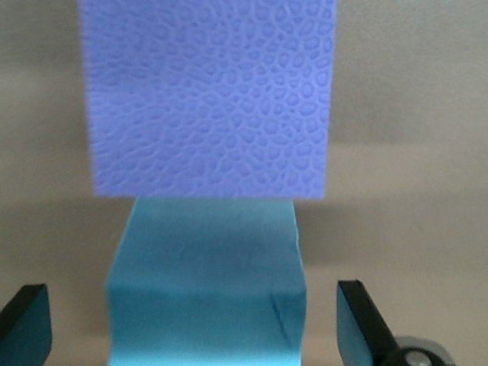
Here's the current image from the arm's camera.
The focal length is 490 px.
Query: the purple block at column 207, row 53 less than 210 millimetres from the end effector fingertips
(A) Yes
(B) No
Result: (A)
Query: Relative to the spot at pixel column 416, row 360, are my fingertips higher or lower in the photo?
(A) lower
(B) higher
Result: (B)
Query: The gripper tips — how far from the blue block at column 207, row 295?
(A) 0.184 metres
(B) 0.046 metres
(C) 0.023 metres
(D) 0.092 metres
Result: (B)
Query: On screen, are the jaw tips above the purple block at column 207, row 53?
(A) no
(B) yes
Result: (A)
